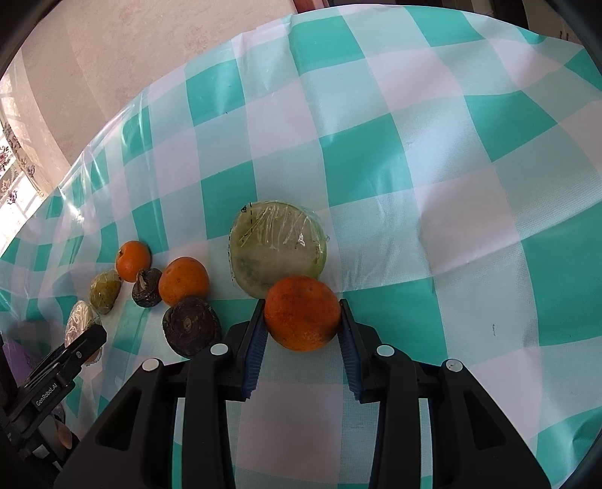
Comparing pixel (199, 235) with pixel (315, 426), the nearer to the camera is pixel (315, 426).
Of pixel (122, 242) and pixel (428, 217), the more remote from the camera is pixel (122, 242).
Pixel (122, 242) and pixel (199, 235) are 152 millimetres apart.
